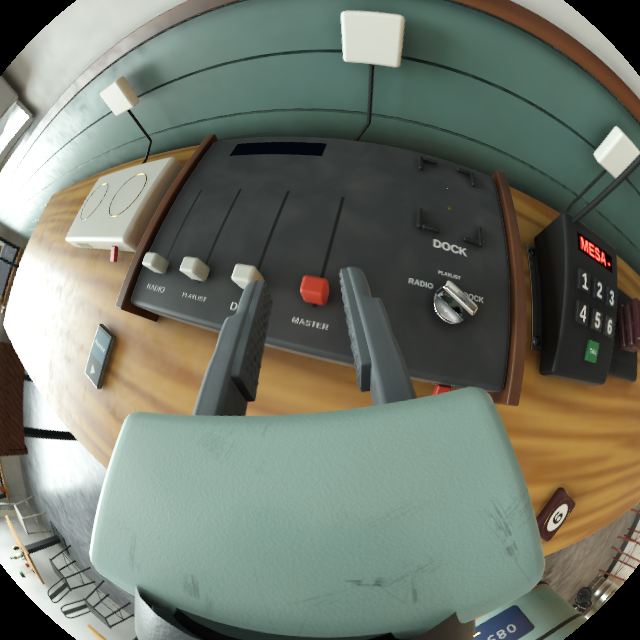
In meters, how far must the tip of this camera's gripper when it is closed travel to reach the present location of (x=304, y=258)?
0.07

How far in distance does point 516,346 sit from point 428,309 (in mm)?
89

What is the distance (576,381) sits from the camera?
0.600ft

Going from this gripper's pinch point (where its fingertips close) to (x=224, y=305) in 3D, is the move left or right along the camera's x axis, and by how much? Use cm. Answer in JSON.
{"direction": "left", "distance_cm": 7.3}

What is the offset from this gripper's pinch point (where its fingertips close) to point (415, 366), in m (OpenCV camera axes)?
(0.080, 0.060, 0.038)

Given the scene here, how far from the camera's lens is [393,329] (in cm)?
17.8

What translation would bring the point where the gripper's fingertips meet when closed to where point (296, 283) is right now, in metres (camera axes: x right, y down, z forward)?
(-0.011, -0.004, 0.060)

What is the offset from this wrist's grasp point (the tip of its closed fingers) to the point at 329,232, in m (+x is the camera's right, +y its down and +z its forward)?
(0.016, -0.050, 0.069)

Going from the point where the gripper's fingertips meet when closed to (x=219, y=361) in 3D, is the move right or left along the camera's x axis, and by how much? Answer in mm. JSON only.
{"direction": "left", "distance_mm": 26}

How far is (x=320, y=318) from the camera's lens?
184mm

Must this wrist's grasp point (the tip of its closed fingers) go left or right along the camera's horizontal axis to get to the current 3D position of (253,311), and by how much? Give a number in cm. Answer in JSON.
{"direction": "left", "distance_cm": 1.9}

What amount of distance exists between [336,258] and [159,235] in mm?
203

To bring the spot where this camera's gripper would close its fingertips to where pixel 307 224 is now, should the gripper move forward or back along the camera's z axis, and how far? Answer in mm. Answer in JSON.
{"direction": "forward", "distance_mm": 72}

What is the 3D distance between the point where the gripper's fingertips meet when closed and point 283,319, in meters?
0.06

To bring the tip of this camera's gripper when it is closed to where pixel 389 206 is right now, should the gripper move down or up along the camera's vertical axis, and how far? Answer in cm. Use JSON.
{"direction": "up", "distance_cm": 8.0}

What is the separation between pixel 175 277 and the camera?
0.21 m

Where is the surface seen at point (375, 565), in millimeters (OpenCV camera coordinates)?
(8, 34, 20)

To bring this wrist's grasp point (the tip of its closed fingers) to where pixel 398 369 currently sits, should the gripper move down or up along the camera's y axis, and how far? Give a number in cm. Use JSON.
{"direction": "down", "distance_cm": 3.9}

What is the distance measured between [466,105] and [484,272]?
25.2cm

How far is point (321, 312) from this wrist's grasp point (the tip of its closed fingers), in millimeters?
57
